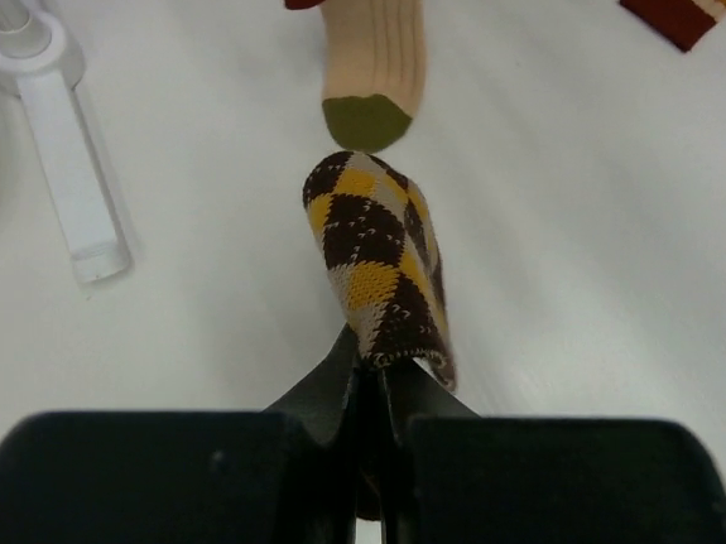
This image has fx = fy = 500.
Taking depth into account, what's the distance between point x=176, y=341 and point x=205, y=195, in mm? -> Approximately 102 millimetres
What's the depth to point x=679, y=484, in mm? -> Approximately 31 millimetres
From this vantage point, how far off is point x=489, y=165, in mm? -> Approximately 358 millimetres
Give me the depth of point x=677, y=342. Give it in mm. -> Approximately 321 millimetres
